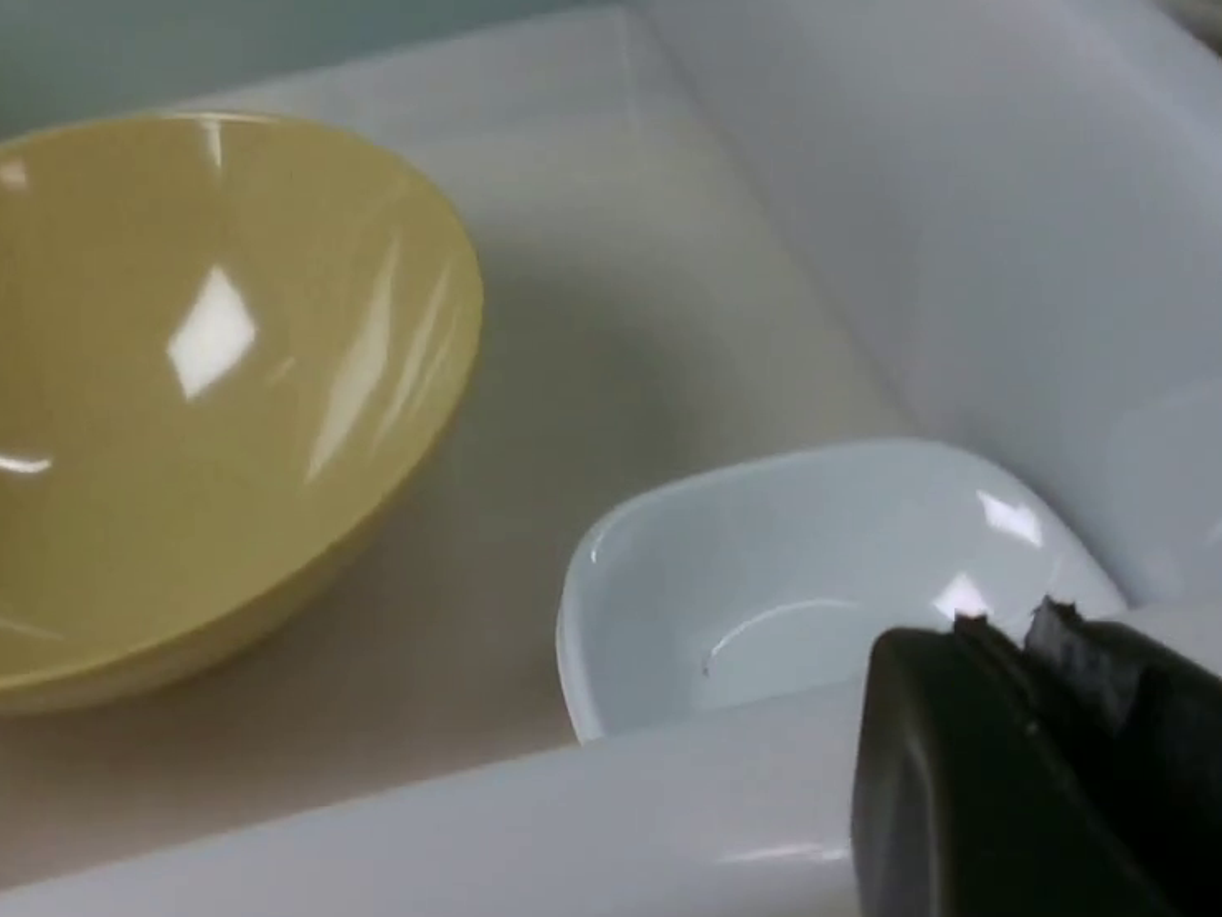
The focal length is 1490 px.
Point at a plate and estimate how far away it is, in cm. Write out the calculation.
Pixel: (790, 577)
Endpoints: (557, 629), (1071, 531)
Apparent size = √((1071 - 557)² + (629 - 531)²) = 523 px
True size ≈ 12.6 cm
Distance = focal length · true size / apparent size = 1490 · 12.6 / 523 = 35.9 cm
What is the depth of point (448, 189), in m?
0.577
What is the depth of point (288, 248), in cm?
46.4
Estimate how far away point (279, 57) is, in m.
0.654
